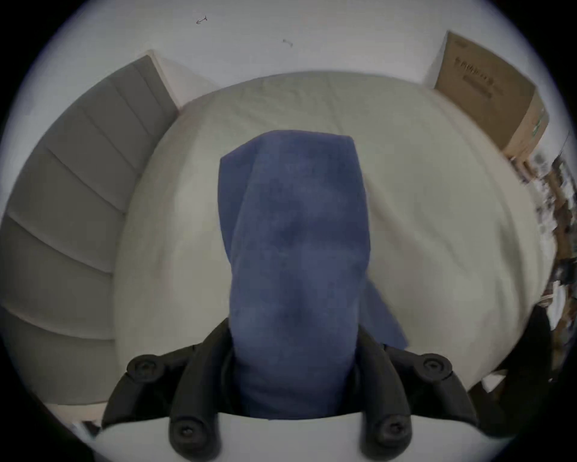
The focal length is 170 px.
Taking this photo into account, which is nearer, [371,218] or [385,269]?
[385,269]

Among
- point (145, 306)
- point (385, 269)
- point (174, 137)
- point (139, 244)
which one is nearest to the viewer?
point (385, 269)

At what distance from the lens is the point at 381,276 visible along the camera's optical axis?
0.195m

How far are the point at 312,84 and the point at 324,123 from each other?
0.303m

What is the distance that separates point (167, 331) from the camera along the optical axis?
20.2 cm

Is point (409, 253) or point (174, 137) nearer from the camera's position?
point (409, 253)

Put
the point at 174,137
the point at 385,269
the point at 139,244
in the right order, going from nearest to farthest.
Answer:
the point at 385,269
the point at 139,244
the point at 174,137

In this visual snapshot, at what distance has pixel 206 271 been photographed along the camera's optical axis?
0.762 feet

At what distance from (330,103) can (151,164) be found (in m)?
0.558

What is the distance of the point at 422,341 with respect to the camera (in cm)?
14.8

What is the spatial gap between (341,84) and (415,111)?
0.894 ft

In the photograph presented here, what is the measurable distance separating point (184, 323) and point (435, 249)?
0.395 metres

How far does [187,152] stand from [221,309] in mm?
397

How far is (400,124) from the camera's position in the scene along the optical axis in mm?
320

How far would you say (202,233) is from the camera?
0.259 m

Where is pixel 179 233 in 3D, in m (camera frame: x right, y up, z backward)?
(-0.195, -0.004, -0.266)

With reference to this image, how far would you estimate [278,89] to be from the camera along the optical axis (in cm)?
46.1

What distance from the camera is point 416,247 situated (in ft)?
0.659

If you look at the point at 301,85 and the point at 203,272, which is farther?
the point at 301,85

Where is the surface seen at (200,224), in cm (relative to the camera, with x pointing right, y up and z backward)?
(-15.1, 1.2, -26.6)

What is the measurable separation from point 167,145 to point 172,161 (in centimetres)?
13.7

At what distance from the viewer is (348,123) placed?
0.329 m

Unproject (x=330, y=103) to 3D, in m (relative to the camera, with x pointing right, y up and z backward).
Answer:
(0.116, 0.358, -0.379)
